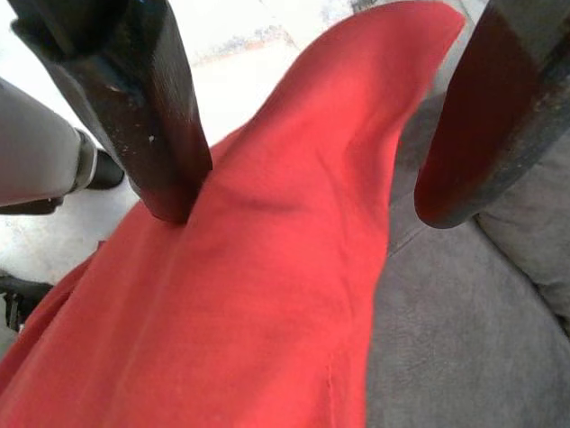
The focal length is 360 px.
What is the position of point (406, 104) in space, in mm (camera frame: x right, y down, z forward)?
(34, -31, 100)

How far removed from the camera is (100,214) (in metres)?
0.590

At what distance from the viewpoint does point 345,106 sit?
9.0cm

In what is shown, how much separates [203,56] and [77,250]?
397mm

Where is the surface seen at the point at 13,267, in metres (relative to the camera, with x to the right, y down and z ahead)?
(-0.424, 0.083, 0.549)

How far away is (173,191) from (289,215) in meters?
0.024

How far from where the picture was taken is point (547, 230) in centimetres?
30.1

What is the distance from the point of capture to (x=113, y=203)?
0.597 meters

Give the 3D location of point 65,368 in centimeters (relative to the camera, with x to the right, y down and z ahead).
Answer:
(-5.0, 3.5, 8.0)

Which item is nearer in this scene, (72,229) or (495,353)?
(495,353)

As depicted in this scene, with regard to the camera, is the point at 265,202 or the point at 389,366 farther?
the point at 389,366

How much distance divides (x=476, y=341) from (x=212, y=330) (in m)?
0.356

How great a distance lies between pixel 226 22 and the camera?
0.649 m

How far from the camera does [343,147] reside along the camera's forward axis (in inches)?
3.62

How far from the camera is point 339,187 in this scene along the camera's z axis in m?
0.090

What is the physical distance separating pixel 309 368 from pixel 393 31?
0.294ft

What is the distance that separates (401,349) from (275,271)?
0.976 feet

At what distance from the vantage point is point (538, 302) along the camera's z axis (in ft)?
1.220

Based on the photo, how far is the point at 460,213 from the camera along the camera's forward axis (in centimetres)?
8.5

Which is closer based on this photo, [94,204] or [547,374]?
[547,374]

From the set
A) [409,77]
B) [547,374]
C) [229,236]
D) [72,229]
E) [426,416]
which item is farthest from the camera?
[72,229]

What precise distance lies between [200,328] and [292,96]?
57 millimetres

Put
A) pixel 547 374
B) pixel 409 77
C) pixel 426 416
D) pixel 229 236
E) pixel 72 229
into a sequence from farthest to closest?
1. pixel 72 229
2. pixel 547 374
3. pixel 426 416
4. pixel 409 77
5. pixel 229 236
